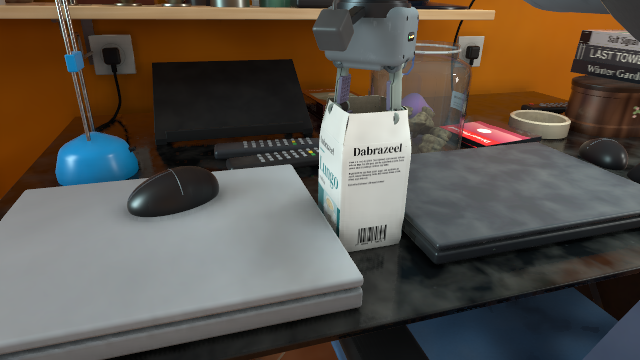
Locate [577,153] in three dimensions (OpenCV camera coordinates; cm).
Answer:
(47.0, -4.8, 74.4)

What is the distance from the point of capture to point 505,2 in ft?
3.719

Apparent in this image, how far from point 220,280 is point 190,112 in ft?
1.733

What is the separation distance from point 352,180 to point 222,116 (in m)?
0.469

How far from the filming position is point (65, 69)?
2.917ft

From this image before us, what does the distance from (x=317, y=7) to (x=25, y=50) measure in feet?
2.067

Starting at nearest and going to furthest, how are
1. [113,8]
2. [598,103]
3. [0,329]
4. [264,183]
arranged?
[0,329]
[264,183]
[113,8]
[598,103]

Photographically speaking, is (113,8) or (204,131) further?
(204,131)

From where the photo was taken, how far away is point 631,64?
32.63 inches

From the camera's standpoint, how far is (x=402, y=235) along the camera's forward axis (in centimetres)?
47.5

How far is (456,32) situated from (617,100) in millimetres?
386

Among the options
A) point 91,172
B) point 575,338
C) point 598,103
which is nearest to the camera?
point 91,172

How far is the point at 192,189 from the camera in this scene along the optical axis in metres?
0.447

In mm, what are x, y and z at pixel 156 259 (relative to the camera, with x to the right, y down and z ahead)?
(-146, 71, 363)

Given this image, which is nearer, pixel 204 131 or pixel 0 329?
pixel 0 329

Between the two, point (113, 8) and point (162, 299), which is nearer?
point (162, 299)

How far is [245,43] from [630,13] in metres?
0.955

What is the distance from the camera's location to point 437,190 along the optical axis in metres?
0.523

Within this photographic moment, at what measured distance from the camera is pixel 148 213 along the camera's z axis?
1.407 ft

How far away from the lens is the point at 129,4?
0.647 metres

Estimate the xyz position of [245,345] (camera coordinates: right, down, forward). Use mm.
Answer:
(-59, 130, 321)

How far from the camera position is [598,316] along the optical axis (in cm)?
70.6

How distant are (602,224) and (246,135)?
0.582 m
